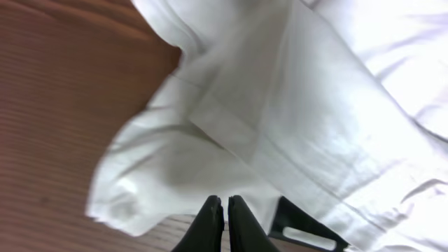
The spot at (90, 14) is 0 centimeters above the table.
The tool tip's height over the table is 8 centimeters.
